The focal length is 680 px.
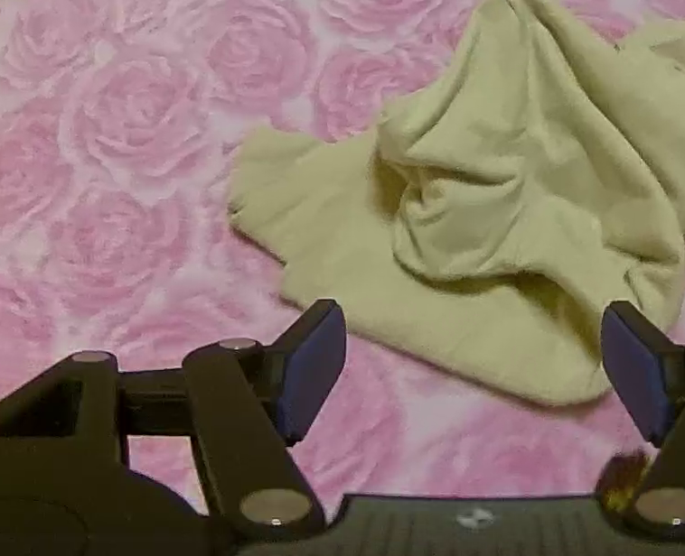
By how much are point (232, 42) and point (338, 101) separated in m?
0.115

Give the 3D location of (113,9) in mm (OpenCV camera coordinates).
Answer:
(-226, -240, 583)

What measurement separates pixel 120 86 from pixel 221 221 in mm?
169

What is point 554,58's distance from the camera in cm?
38.7

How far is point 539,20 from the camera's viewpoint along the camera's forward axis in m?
0.392

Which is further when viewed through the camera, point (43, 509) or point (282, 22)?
point (282, 22)

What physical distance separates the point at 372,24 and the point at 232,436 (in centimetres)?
52.0

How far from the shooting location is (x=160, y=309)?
46.7 centimetres

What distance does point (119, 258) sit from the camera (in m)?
0.484

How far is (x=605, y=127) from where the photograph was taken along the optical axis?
1.259ft

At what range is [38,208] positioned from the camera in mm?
508

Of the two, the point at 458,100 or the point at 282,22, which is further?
the point at 282,22

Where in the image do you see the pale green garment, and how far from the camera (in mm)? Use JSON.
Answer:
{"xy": [531, 188], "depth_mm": 413}

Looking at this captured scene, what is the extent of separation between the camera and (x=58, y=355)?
0.460 metres

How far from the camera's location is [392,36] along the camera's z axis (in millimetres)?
540

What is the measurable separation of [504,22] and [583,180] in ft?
0.367

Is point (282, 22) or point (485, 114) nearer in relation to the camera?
point (485, 114)

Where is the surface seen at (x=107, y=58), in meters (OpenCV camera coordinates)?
(-0.217, -0.185, 0.561)
